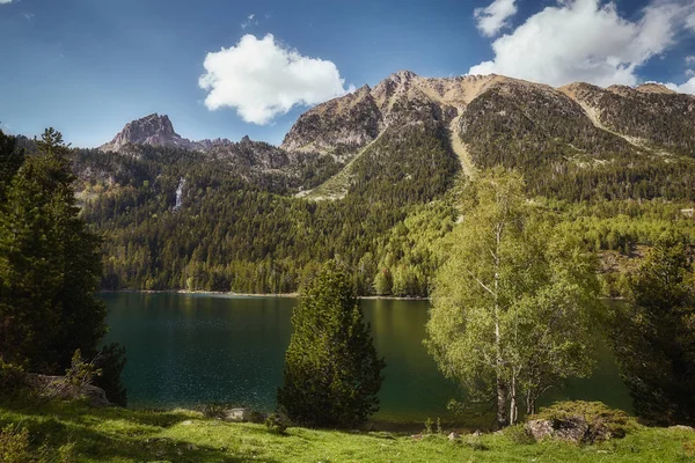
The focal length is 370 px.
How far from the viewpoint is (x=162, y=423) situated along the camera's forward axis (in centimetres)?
2156

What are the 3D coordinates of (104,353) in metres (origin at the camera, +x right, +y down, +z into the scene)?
(-20.83, 10.49, 31.61)

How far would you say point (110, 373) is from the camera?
30906 millimetres

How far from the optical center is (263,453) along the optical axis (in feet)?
56.2

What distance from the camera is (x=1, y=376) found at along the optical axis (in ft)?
55.8

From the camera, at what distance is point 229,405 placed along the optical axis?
37.2 m

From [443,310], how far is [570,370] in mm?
9275

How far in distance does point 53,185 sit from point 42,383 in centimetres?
2093

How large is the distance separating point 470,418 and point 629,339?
61.8ft

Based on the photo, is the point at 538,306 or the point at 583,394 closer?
the point at 538,306

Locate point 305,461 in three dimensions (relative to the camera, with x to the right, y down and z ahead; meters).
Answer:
(-1.87, 10.15, 16.25)

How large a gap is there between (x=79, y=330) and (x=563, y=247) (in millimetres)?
37701

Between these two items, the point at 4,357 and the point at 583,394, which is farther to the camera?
the point at 583,394

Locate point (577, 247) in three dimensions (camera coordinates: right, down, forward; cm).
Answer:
(1732, 118, 2773)

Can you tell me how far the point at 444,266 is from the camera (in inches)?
1232

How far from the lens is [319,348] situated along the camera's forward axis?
3083cm

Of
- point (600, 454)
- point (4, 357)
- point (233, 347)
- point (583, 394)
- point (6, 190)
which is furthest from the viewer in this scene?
point (233, 347)

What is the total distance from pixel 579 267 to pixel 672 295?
7.92 meters

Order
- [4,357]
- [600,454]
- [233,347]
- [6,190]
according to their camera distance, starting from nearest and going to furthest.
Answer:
[600,454] → [4,357] → [6,190] → [233,347]

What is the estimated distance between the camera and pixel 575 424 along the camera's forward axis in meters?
21.5

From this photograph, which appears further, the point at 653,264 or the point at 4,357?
the point at 653,264

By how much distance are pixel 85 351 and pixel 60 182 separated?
15.4 metres

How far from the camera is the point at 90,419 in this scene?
17875 millimetres
